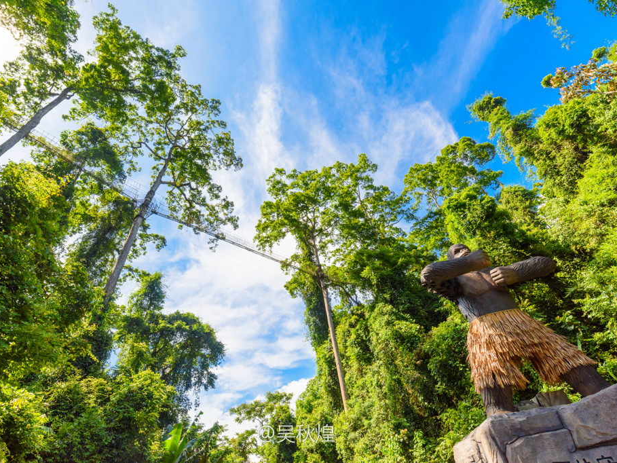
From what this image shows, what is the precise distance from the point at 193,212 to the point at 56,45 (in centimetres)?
729

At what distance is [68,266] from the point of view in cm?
447

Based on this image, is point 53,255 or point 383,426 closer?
point 53,255

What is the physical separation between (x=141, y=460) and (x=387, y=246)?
10.8 metres

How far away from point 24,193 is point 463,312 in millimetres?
5930

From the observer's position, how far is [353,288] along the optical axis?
12334 mm

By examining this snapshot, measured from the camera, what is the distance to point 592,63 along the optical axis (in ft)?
18.2

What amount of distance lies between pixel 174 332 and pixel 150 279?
184 inches

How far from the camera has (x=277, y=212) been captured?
44.9ft

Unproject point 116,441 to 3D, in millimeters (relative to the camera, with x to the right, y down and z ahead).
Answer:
(-4738, 5163, 6383)

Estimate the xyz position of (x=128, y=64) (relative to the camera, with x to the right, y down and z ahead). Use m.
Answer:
(-7.37, -6.83, 10.61)

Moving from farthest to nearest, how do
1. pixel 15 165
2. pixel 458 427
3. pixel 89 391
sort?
pixel 89 391 → pixel 458 427 → pixel 15 165

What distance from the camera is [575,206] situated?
6.09 metres

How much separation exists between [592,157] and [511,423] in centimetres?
813

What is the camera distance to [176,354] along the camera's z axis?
19.4 m

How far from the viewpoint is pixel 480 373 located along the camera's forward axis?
113 inches

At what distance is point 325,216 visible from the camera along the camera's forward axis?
1370cm

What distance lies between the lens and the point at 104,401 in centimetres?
672

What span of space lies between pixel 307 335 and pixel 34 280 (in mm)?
13142

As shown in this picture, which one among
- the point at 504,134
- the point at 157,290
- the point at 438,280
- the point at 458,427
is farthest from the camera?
the point at 157,290

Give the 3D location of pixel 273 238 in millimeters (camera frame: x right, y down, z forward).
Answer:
(-1850, 361, 13698)

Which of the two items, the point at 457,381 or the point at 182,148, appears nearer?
the point at 457,381

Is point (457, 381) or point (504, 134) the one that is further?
point (504, 134)
